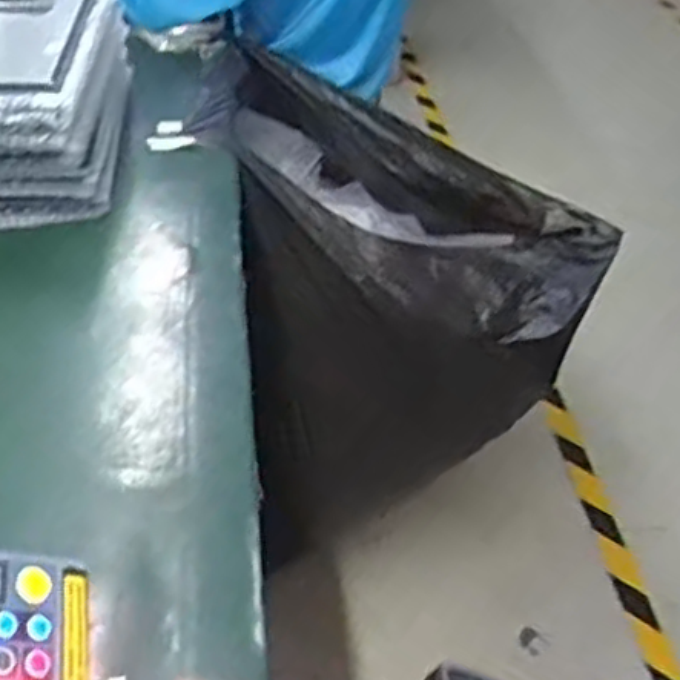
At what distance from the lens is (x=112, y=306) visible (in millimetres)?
751

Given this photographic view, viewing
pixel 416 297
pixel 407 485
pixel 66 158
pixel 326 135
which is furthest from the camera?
pixel 407 485

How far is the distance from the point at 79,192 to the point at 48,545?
1.191 feet

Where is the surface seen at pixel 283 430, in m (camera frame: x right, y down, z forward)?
(-0.086, 0.138, 1.376)

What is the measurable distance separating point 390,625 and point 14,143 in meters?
0.88

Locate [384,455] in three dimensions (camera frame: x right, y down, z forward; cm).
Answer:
(6.8, 17.6, 139.4)

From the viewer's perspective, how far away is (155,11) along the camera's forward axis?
111.0 cm

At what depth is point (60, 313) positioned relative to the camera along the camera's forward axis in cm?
74.0

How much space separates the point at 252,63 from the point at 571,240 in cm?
47.2

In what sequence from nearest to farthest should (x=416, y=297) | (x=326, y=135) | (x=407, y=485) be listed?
1. (x=416, y=297)
2. (x=326, y=135)
3. (x=407, y=485)

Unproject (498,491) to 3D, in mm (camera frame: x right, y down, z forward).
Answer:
(250, 242, 1456)

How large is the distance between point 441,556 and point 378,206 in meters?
0.54

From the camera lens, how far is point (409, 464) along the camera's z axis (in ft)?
4.62

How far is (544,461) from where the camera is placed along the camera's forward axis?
59.50 inches

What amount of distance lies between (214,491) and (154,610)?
9.1 centimetres

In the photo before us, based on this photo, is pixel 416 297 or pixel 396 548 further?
pixel 396 548

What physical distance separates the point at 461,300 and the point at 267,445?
1.305 feet

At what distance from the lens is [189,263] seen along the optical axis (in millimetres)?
789

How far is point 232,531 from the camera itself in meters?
0.57

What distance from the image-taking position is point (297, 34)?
53.23 inches

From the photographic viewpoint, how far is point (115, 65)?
3.085 feet

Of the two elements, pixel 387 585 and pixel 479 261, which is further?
pixel 387 585

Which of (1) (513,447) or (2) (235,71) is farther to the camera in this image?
(1) (513,447)
